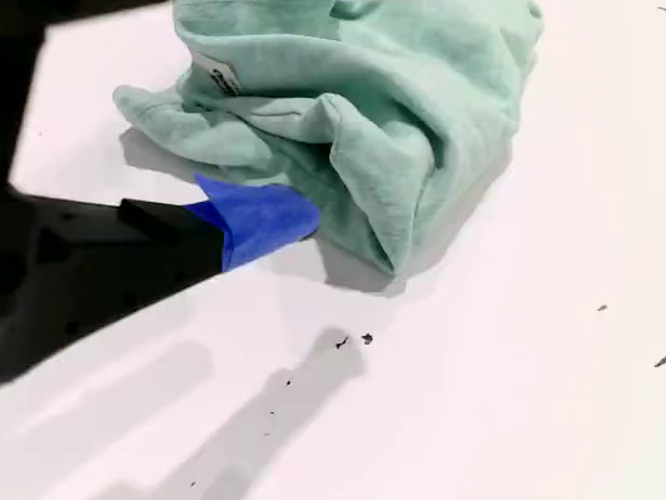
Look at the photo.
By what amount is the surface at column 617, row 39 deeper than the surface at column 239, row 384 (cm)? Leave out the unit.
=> 7.4
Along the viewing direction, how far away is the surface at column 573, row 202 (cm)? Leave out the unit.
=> 13.1
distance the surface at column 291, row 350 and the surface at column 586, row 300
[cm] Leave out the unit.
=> 6.7
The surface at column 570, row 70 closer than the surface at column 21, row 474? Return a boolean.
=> false
